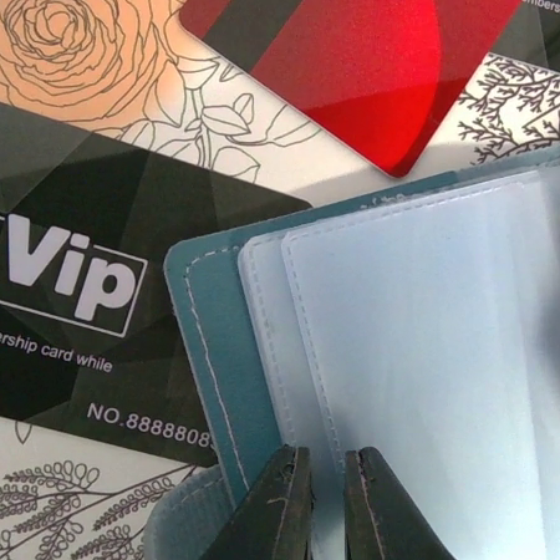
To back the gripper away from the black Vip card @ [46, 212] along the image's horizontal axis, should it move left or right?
right
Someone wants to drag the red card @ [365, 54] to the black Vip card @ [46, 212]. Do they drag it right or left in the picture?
left
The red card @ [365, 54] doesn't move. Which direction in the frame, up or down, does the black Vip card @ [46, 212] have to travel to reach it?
up
